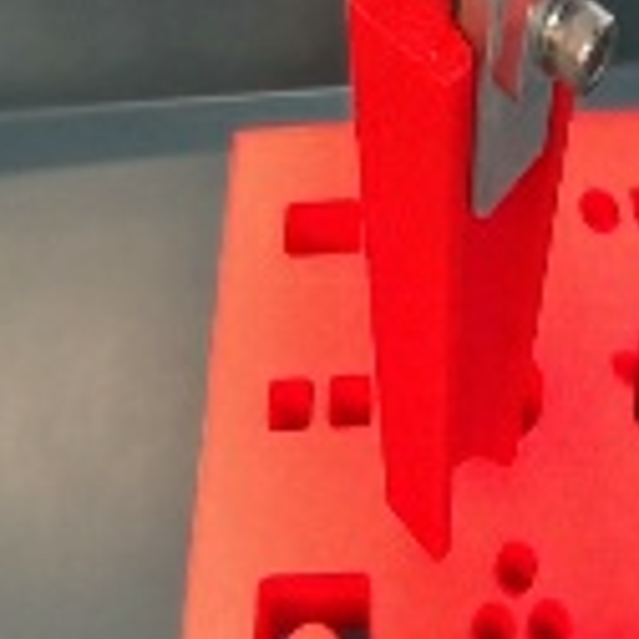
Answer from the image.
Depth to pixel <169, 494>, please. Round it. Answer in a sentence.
It's 0.37 metres away.

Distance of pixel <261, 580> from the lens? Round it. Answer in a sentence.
The camera is 0.30 metres from pixel <261, 580>.

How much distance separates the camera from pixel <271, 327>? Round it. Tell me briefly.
Somewhere near 0.35 metres.

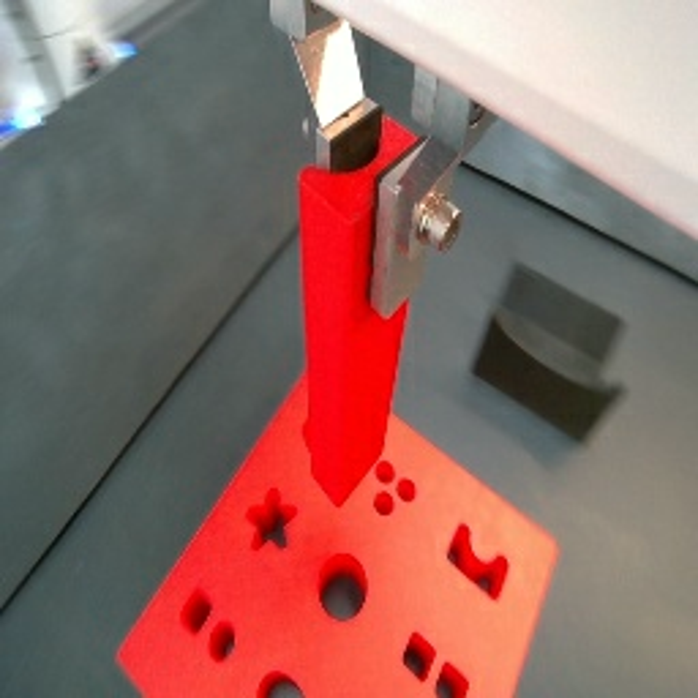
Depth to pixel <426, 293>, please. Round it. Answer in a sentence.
It's 0.49 metres away.

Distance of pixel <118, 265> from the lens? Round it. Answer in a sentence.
The camera is 0.37 metres from pixel <118, 265>.

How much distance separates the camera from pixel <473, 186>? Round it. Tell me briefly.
Somewhere near 0.57 metres.

